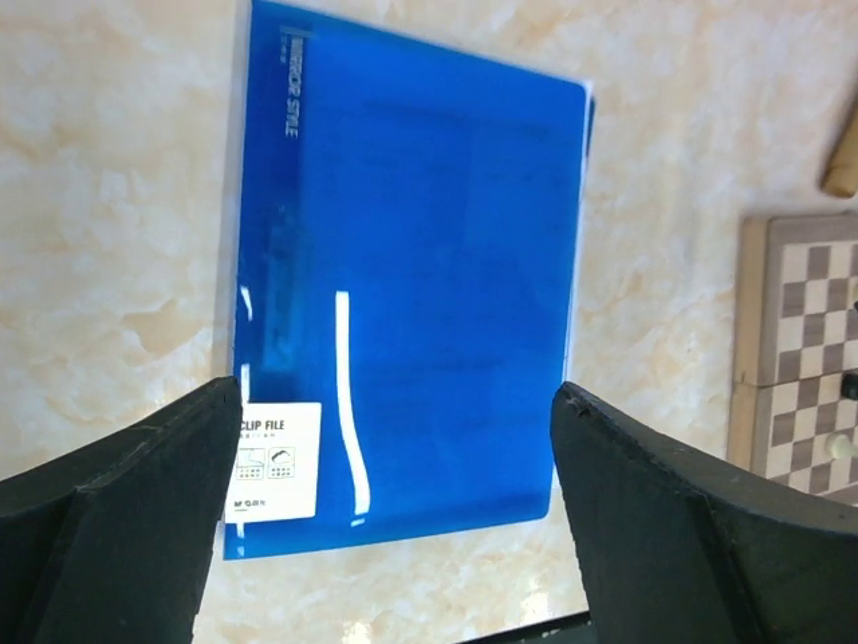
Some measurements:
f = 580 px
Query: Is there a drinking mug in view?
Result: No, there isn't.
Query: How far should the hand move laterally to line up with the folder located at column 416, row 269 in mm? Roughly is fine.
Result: right by 16 mm
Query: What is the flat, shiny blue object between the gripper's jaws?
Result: A clip file folder
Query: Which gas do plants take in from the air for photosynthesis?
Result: Carbon dioxide
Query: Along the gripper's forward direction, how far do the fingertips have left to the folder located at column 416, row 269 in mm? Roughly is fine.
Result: around 190 mm
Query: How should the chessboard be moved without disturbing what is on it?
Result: Keep it level and move it slowly so the pieces on top don't tip or slide off.
